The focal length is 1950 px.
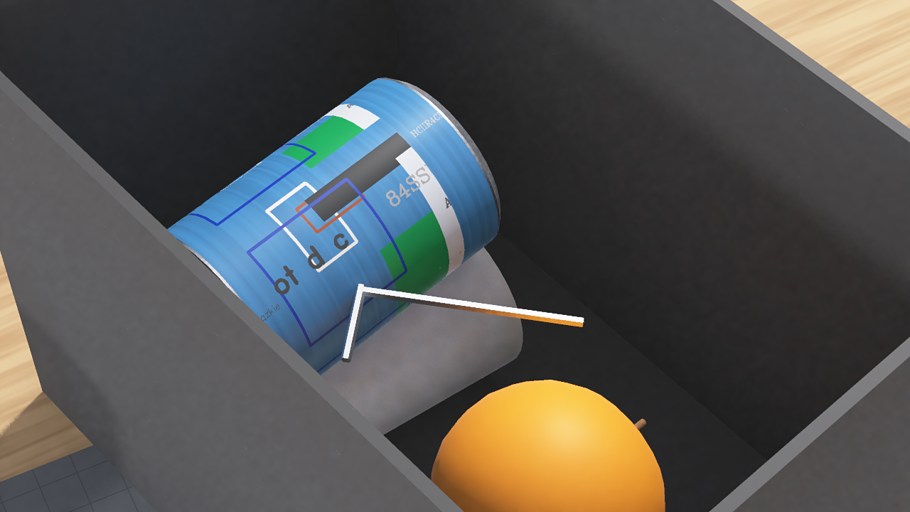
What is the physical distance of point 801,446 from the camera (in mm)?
541

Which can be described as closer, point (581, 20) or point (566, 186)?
point (581, 20)

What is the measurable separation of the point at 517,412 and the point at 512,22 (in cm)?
18.5

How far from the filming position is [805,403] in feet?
2.438

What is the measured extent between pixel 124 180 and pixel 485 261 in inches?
5.64

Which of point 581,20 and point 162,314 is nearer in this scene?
point 162,314

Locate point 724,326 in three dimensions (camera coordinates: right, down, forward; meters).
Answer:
(0.105, 0.027, 0.757)

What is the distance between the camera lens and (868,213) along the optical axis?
0.645 meters

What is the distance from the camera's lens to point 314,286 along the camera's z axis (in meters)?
0.665

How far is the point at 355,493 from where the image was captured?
0.576m

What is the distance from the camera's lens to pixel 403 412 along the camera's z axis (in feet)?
2.475

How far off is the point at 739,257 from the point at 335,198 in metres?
0.155

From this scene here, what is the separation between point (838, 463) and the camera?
57.7 cm

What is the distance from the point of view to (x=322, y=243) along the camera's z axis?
0.668m

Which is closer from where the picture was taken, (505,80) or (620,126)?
(620,126)

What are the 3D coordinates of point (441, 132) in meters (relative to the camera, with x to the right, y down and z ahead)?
(-0.005, -0.044, 0.690)

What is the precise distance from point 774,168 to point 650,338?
0.154m
